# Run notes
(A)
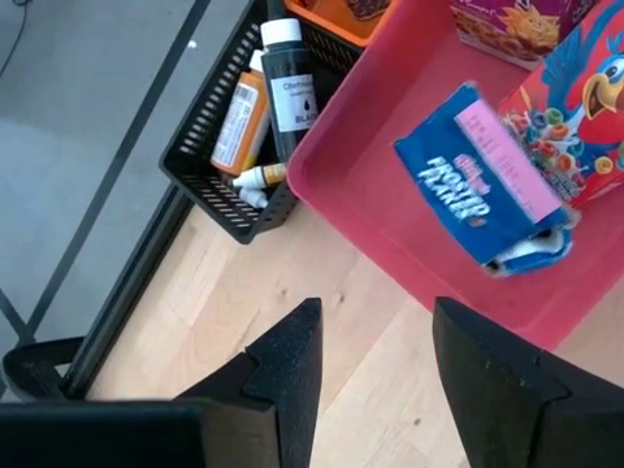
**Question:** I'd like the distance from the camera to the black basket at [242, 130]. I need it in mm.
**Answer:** 325mm from the camera.

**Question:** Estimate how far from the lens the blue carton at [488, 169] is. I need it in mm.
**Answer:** 167mm from the camera.

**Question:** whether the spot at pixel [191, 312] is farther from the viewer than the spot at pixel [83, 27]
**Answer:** No

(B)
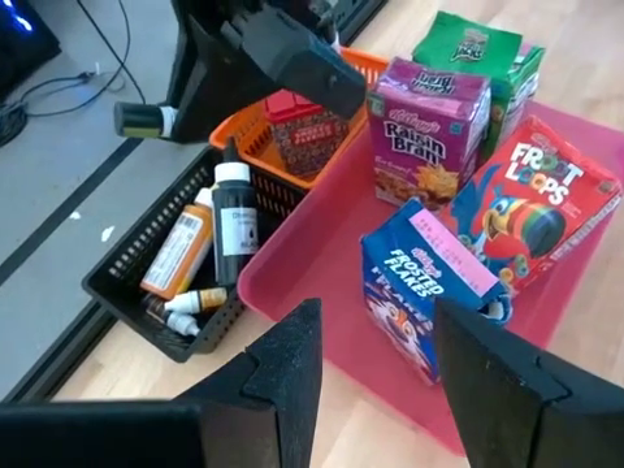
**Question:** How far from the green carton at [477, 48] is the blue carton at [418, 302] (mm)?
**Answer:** Looks like 184mm.

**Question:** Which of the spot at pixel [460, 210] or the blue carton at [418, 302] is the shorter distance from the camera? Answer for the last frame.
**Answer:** The blue carton at [418, 302] is in front.

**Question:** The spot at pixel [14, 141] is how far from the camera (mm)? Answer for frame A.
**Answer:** It's 2025mm away.

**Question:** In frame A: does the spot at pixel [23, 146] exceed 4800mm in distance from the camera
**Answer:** No

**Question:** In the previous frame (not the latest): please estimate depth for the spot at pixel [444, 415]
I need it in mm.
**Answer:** 279mm.

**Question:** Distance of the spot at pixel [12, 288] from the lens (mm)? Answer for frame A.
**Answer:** Roughly 1938mm from the viewpoint.

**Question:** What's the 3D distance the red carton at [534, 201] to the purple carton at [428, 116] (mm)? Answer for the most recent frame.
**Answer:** It's about 87mm.

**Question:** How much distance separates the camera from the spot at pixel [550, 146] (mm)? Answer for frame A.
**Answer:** Roughly 220mm.

